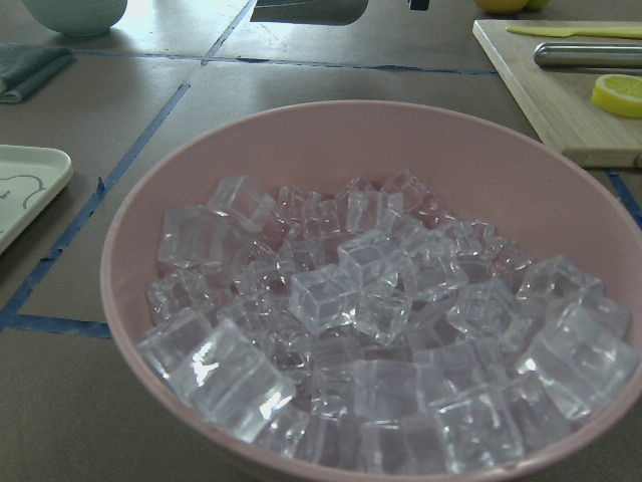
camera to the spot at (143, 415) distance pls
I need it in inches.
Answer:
8.7 in
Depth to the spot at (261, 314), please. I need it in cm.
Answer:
20.3 cm
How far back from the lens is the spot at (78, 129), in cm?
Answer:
42.7 cm
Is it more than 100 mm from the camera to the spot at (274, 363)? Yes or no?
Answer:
Yes
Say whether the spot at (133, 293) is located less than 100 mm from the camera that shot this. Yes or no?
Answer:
No
